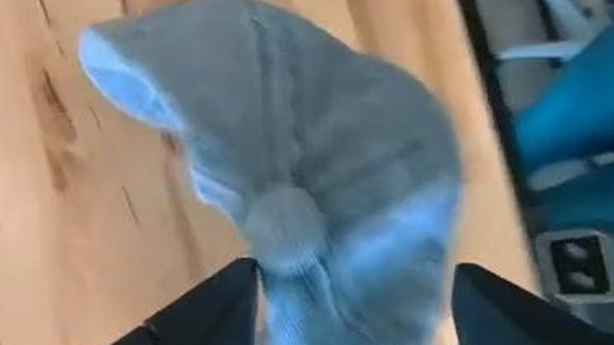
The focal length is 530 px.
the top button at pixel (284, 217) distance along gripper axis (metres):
0.017
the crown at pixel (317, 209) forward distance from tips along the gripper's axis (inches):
0.9
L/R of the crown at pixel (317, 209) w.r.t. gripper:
left
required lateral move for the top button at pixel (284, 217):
left
